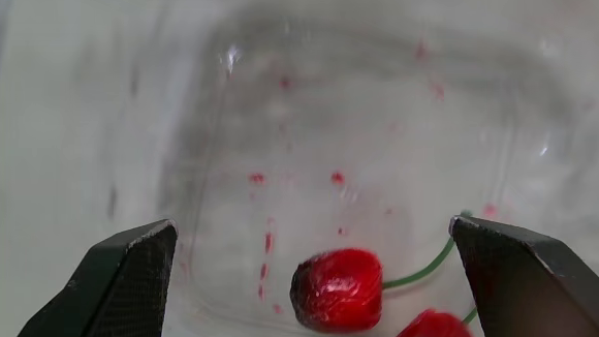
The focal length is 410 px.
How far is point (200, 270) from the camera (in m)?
0.14
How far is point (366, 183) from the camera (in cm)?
13.5
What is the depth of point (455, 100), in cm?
13.3
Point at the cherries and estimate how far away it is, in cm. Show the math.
Pixel: (363, 306)
Endpoints: (290, 290), (381, 290)
Size in pixels = 381 - 290 = 91 px
True size: about 2.8 cm
Depth = focal length * true size / size in pixels = 410 * 2.8 / 91 = 12.6 cm
